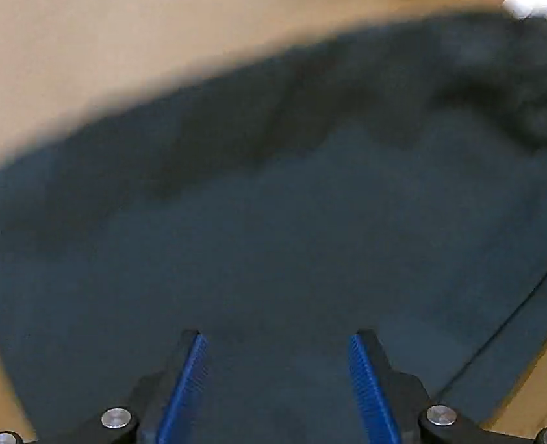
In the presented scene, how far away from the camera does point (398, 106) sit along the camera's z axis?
24.9 cm

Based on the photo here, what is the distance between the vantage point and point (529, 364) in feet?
0.684

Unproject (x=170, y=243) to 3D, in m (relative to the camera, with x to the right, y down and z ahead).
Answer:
(-0.055, 0.011, 0.209)

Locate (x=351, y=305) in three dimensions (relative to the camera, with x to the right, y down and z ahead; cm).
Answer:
(4.2, 4.5, 20.8)

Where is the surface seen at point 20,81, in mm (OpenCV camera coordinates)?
(-180, -102, 231)

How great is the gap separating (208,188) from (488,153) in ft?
0.622

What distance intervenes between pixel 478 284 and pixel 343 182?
10.3 centimetres

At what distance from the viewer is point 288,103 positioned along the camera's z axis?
239 millimetres

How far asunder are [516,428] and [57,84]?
383mm

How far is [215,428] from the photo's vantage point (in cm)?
17.9

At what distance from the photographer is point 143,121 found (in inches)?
8.95

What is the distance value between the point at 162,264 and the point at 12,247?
0.094 m

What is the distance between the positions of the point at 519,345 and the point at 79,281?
262mm

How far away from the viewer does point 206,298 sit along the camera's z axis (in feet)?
0.657

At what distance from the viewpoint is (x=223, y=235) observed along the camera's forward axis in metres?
0.213

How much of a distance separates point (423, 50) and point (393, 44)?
2.4cm

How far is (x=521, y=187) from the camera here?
0.785 feet

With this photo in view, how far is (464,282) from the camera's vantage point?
215 millimetres
